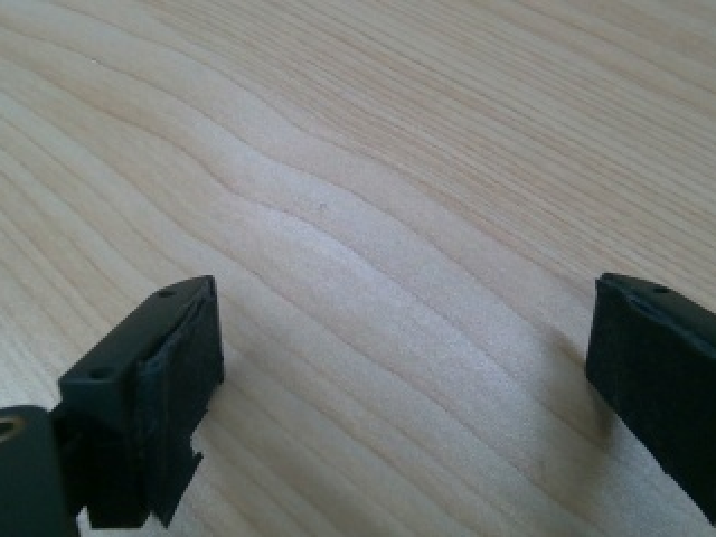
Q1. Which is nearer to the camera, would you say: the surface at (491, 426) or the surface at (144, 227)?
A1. the surface at (491, 426)

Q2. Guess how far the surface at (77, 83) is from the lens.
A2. 14.6 centimetres

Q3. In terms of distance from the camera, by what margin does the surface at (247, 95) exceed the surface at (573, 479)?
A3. 5.1 centimetres

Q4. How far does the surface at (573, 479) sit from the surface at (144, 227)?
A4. 11.1 centimetres

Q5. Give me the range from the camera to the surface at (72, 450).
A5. 5.9 centimetres

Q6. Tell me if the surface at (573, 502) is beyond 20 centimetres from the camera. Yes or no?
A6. no

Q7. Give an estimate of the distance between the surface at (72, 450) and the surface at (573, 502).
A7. 8.5 centimetres

